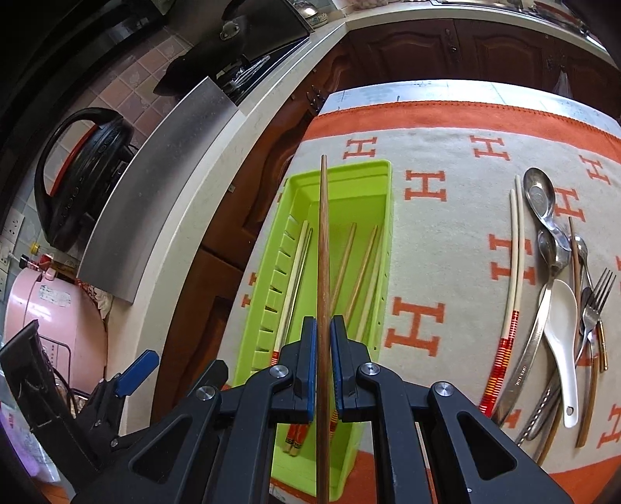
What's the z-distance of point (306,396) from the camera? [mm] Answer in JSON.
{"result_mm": 72}
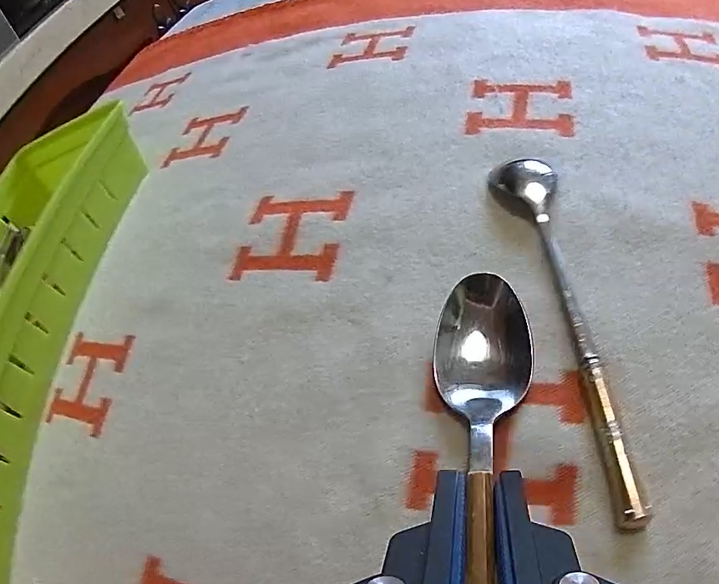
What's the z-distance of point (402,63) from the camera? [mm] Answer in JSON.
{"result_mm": 263}
